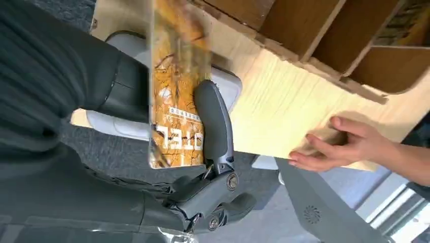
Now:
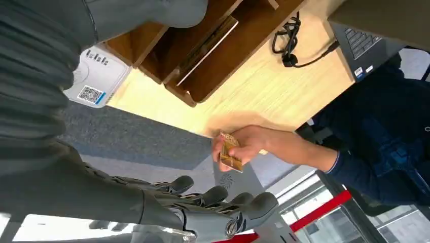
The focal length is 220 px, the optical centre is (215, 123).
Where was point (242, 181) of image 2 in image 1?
[331, 211]
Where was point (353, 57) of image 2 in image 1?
out of view
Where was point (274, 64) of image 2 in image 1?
hidden
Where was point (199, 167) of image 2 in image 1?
[269, 204]
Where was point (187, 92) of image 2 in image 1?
[363, 87]
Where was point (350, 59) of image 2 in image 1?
out of view
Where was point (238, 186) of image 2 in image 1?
[329, 218]
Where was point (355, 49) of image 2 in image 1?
out of view
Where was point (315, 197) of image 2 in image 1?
[417, 216]
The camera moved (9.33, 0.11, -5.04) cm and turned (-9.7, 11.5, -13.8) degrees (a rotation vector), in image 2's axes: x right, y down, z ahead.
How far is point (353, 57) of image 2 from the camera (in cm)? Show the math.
Match in image 1: out of view, so can't triangulate
Depth ≈ 43.4 cm
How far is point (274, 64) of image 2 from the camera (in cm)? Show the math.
Match in image 1: hidden, so can't triangulate
Depth ≈ 38.8 cm
